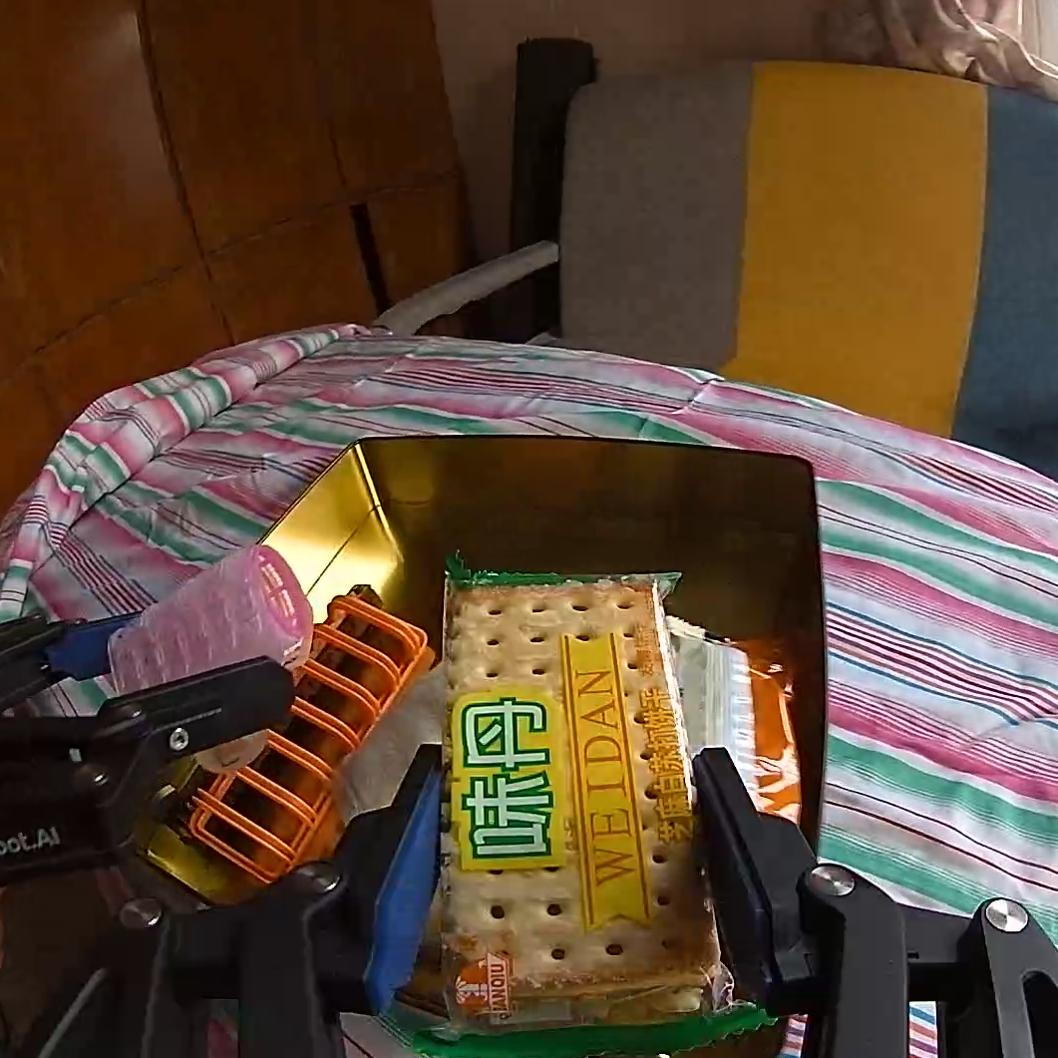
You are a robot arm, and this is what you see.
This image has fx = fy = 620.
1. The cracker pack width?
43 mm.
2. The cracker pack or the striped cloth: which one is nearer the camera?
The cracker pack.
